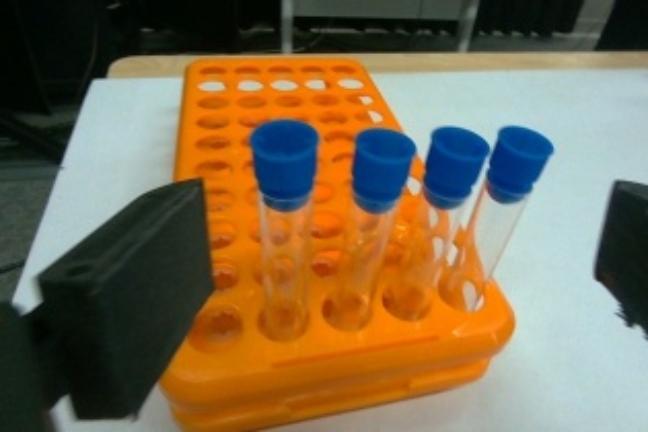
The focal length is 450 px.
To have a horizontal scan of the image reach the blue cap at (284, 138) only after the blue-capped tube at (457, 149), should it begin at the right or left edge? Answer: right
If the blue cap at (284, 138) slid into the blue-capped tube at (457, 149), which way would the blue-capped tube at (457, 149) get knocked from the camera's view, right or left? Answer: right
